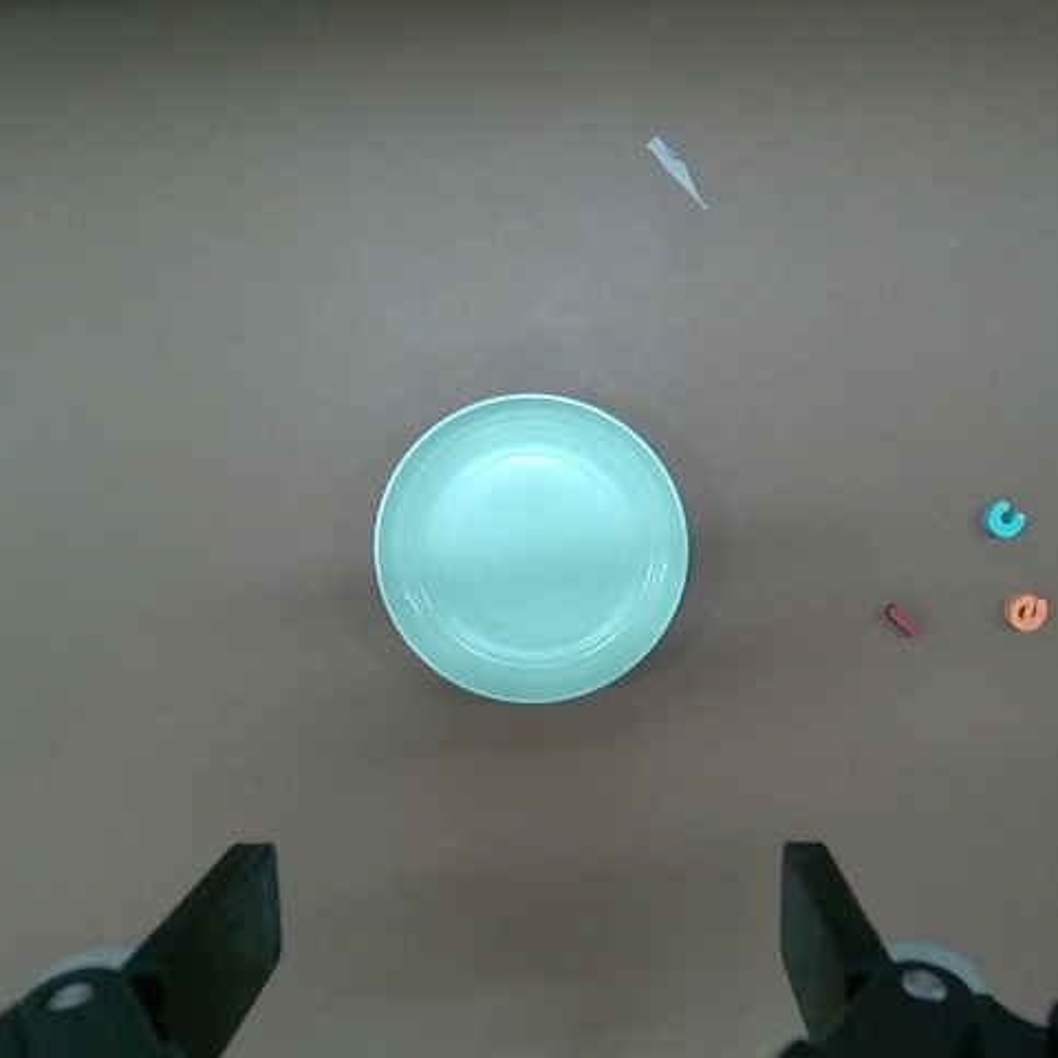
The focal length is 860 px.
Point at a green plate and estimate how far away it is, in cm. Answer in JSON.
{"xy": [532, 527], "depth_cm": 55.6}
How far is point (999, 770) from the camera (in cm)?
59.8
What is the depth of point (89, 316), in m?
0.534
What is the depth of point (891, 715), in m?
0.590
